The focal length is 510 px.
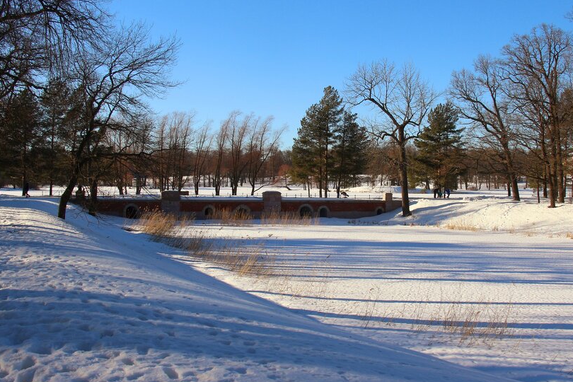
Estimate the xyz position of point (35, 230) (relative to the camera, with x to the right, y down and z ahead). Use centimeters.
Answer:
(-677, 106, 1422)

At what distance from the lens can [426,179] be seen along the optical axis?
64.8 meters

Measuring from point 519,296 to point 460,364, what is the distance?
5401 millimetres

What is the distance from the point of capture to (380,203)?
50.6m

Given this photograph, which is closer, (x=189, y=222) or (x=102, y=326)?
(x=102, y=326)

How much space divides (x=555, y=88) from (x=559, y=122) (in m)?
2.70

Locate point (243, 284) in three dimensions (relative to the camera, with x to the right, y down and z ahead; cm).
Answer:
(-99, 221, 1207)

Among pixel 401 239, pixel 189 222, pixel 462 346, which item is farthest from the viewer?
pixel 189 222

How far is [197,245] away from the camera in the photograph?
64.3ft

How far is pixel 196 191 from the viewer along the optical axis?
61.8 metres

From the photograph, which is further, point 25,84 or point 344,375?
point 25,84

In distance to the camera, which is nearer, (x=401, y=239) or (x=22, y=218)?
(x=22, y=218)

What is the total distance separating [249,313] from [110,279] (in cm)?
223

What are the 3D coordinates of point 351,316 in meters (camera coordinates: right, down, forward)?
(1.16, 2.24, 8.98)

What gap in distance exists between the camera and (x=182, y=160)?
2385 inches

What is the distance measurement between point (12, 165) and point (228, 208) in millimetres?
18298

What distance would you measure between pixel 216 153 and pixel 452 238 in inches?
2112

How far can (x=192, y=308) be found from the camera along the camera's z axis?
6284 millimetres

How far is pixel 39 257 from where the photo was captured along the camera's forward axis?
347 inches

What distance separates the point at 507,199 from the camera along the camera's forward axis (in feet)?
138

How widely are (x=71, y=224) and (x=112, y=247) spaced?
20.1ft

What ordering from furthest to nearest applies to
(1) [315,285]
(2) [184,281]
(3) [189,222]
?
(3) [189,222]
(1) [315,285]
(2) [184,281]

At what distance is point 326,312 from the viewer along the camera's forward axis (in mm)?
9310
